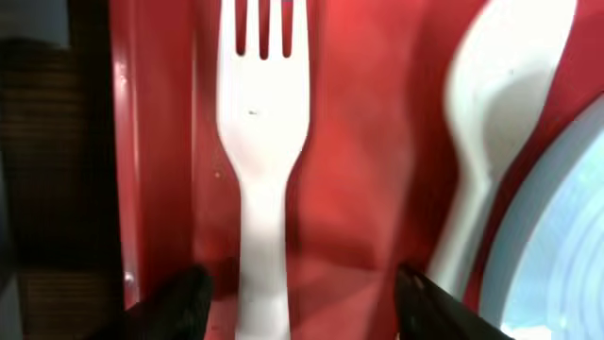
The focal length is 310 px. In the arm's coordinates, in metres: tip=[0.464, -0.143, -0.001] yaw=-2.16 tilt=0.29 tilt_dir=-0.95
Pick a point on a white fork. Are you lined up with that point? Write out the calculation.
White fork: pixel (262, 142)
Going straight down, the gripper lands at: (298, 271)
Error right in the picture ≈ -0.011 m
Error up in the picture ≈ 0.043 m
Picture right, in the arm's axes = (cos(yaw), sin(yaw)) = (cos(-2.16), sin(-2.16)) = (-0.556, -0.831)
Picture up, in the arm's axes = (-sin(yaw), cos(yaw)) = (0.831, -0.556)
Move = error right · picture right + error up · picture up = -0.011 · (-0.556, -0.831) + 0.043 · (0.831, -0.556) = (0.042, -0.015) m
New position = tip + move = (0.464, -0.143) + (0.042, -0.015) = (0.506, -0.158) m
Distance to move = √(0.042² + (-0.015)²) = 0.045 m
Lined up (within 0.02 m)? 0.045 ≥ 0.02, so no
